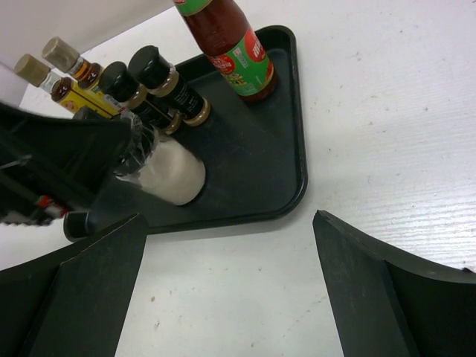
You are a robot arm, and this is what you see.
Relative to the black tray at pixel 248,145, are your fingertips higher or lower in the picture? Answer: In the picture, the fingertips appear lower than the black tray at pixel 248,145.
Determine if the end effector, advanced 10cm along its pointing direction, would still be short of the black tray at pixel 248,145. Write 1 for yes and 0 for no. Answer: 1
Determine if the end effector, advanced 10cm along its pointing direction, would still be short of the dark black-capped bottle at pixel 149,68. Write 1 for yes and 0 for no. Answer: 1
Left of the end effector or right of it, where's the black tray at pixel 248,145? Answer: Confirmed: right.
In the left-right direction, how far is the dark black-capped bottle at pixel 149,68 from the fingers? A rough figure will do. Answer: My estimate is 8cm to the left.
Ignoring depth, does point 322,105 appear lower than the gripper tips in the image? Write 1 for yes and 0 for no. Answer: 0.
